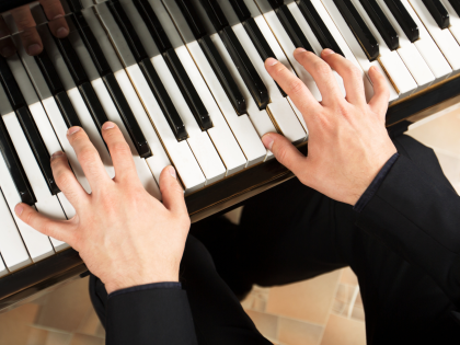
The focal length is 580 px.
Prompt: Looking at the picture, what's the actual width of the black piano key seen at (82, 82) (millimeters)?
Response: 11 millimeters

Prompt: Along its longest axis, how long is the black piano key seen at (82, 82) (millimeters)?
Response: 88 millimeters

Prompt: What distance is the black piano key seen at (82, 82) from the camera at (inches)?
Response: 19.7 inches

